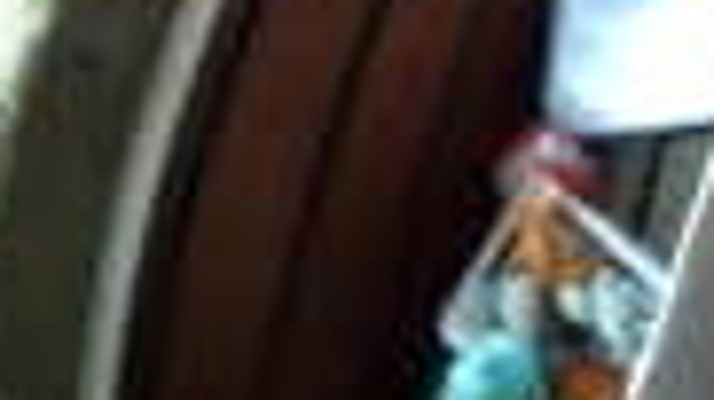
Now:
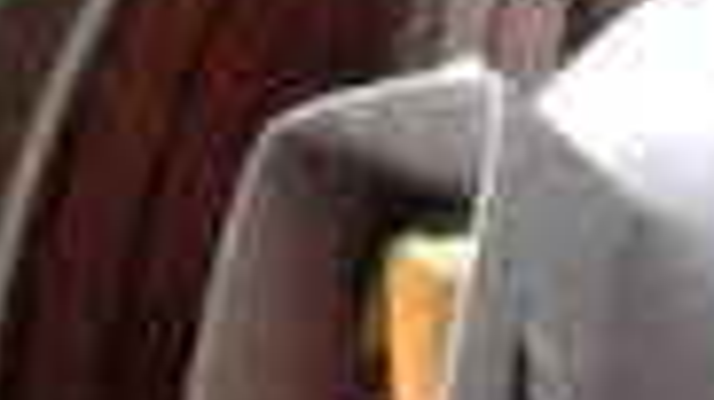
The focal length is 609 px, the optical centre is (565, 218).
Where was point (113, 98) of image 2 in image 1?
out of view
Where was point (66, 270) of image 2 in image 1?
[271, 72]
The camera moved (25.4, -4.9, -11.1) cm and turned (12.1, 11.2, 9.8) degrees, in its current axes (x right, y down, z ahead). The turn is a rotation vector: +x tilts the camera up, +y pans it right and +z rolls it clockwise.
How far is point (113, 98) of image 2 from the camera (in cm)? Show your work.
Match in image 1: out of view, so can't triangulate
Estimated depth ~ 91.7 cm
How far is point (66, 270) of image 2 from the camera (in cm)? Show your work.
Match in image 1: (271, 72)
Lens distortion: too large to triangulate
Estimated depth ~ 84.2 cm
